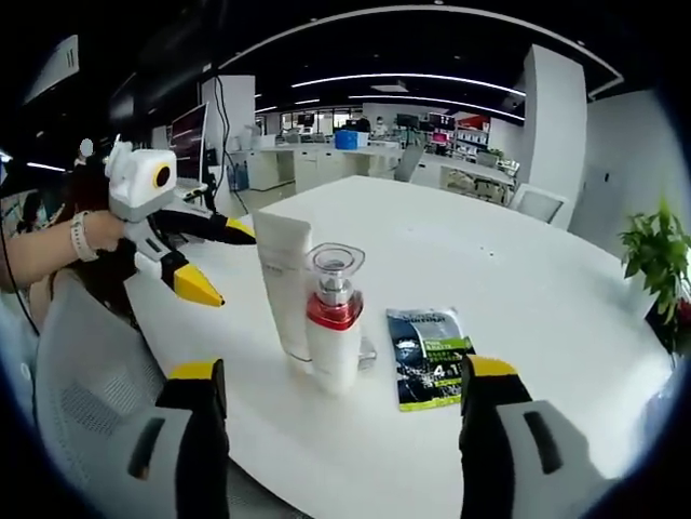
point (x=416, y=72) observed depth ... 329 centimeters
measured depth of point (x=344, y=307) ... 16 centimeters
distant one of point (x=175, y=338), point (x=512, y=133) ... point (x=512, y=133)
